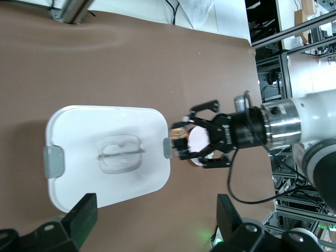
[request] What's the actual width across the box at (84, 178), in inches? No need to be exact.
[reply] Around 13 in across.
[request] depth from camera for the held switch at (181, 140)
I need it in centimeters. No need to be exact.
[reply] Roughly 44 cm.
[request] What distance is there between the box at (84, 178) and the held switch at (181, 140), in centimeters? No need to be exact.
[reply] Around 23 cm, point to point.
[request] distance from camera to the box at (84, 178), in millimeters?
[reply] Approximately 452 mm.
